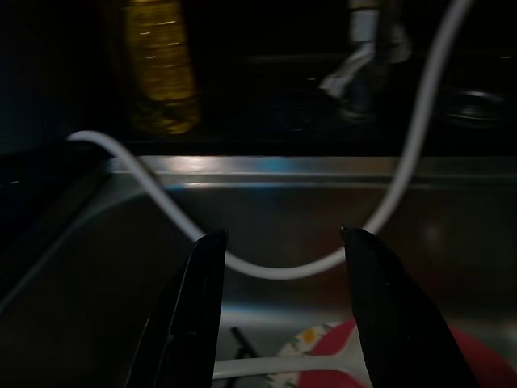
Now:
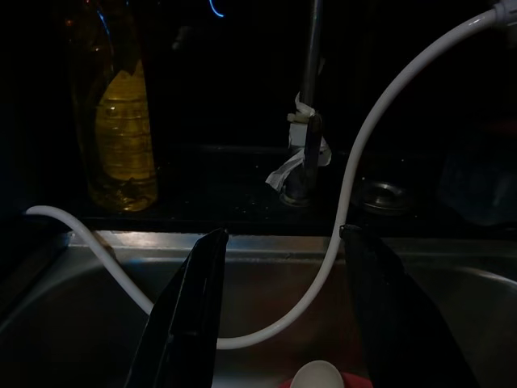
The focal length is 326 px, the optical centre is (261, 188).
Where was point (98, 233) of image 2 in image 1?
[142, 158]
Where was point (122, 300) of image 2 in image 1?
[170, 227]
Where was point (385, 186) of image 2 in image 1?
[478, 94]
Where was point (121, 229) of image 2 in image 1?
[165, 154]
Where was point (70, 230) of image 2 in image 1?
[113, 157]
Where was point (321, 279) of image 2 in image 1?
[390, 205]
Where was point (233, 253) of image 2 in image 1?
[284, 177]
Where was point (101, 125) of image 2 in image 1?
[132, 37]
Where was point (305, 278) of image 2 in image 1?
[370, 205]
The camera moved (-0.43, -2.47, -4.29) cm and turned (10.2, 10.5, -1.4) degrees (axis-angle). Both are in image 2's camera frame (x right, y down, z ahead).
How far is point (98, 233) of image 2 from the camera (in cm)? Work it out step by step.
In image 1: (142, 158)
Lens distortion: small
With the camera's turn undone = (142, 158) rotated by (-10.2, -10.5, 1.4) degrees = (69, 212)
Disparity in x = 69 − 98 = -29 px
Pixels from centre = 69 − 261 = -192 px
Depth = (focal length × move right − pixels from centre × move ahead) / disparity = (326 × (-0.43) − (-192) × (-4.29)) / (-29) = (-140.18 − 823.68) / (-29) = -963.86 / (-29) = 33.2 cm
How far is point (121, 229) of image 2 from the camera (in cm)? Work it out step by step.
In image 1: (165, 154)
Lens distortion: small
With the camera's turn undone = (165, 154) rotated by (-10.2, -10.5, 1.4) degrees = (96, 209)
Disparity in x = 96 − 121 = -25 px
Pixels from centre = 96 − 261 = -165 px
Depth = (focal length × move right − pixels from centre × move ahead) / disparity = (326 × (-0.43) − (-165) × (-4.29)) / (-25) = (-140.18 − 707.85) / (-25) = -848.03 / (-25) = 33.9 cm
